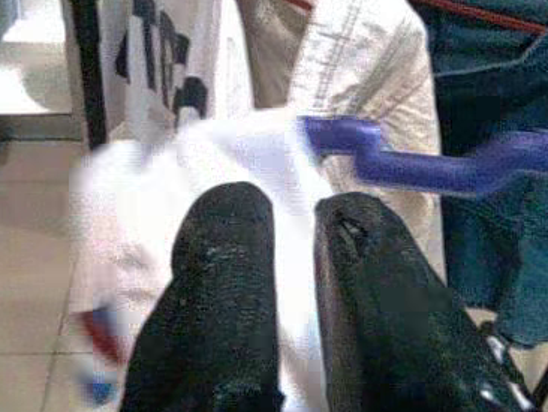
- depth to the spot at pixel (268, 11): 0.59 m
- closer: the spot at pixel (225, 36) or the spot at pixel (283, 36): the spot at pixel (225, 36)
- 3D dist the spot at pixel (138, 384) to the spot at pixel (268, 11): 0.57 m
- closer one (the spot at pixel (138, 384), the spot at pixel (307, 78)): the spot at pixel (138, 384)
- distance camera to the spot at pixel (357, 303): 0.07 m
